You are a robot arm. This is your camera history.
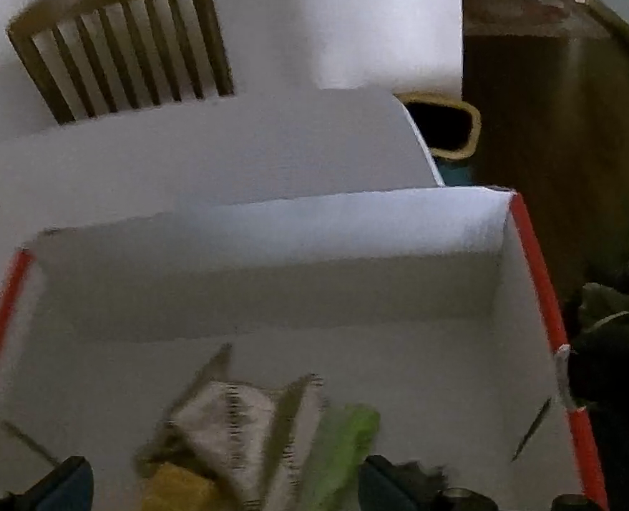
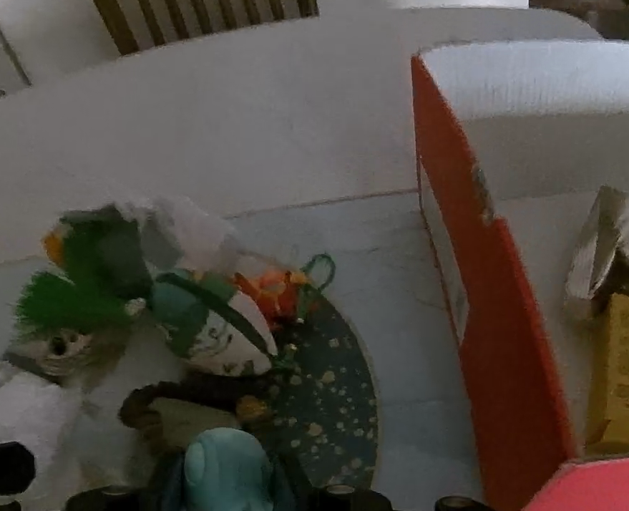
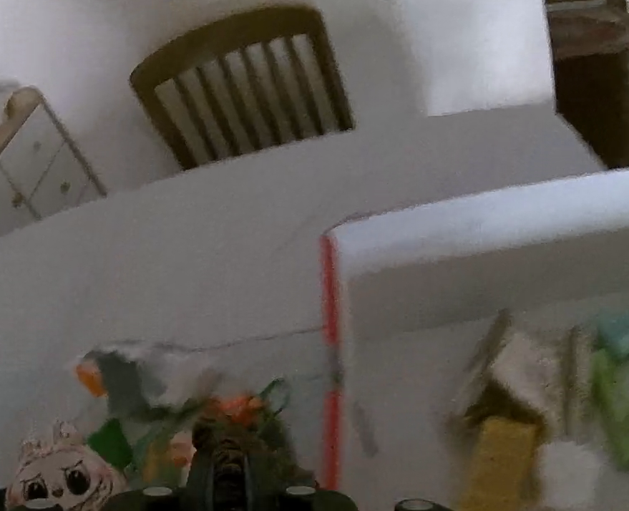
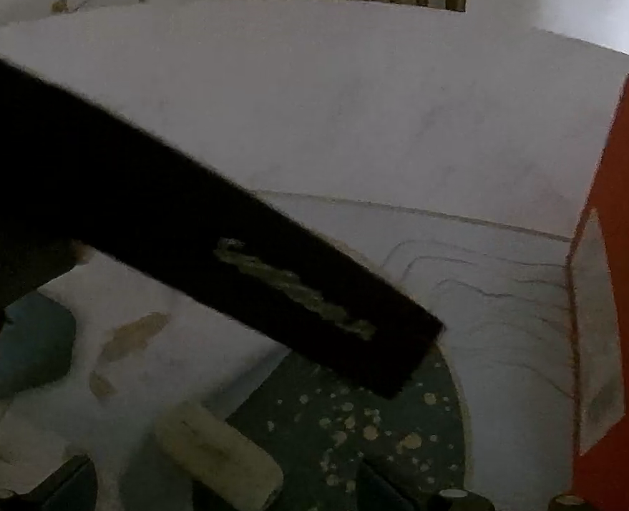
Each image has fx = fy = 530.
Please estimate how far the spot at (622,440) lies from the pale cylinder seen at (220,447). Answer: 13.5 cm
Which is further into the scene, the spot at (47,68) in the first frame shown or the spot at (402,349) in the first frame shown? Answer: the spot at (47,68) in the first frame shown
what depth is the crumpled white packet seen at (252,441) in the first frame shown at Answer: 26.2 cm
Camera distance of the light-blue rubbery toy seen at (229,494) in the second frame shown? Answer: 11.6 cm
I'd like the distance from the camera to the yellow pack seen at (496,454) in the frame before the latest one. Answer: 26.4 cm
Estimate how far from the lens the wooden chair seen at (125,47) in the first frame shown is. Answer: 107.1 cm
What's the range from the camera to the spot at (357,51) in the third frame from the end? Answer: 46.8 cm
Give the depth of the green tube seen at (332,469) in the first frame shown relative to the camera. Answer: 26.5 cm
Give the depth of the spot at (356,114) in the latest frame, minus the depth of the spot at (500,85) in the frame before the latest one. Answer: -95.5 cm
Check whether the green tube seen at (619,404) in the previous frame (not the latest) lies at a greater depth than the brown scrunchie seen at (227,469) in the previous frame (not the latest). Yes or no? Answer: yes
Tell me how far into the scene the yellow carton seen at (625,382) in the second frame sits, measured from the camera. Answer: 20.4 cm
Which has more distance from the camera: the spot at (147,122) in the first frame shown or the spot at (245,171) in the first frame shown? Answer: the spot at (147,122) in the first frame shown
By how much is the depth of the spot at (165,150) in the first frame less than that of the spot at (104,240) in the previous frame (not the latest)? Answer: 13.1 cm
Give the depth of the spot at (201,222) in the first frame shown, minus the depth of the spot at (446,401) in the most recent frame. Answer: 8.4 cm
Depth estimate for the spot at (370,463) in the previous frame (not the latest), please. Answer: 31.2 cm
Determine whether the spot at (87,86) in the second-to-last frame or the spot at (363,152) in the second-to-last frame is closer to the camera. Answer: the spot at (363,152) in the second-to-last frame
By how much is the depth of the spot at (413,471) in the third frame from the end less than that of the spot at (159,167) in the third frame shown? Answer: 116.7 cm
